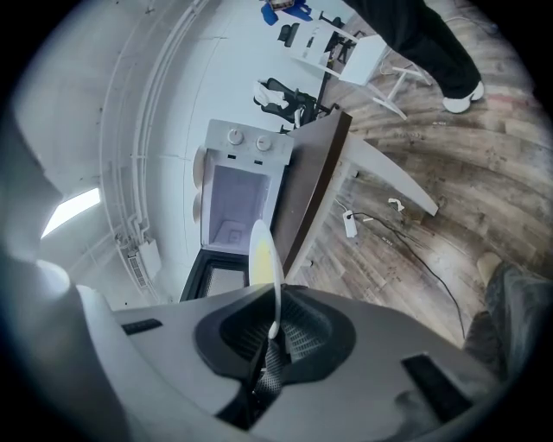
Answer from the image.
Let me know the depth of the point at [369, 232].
81.9 cm.
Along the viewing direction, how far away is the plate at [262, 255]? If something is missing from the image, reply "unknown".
14.9 cm.
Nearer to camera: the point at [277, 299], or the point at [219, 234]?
The point at [277, 299].
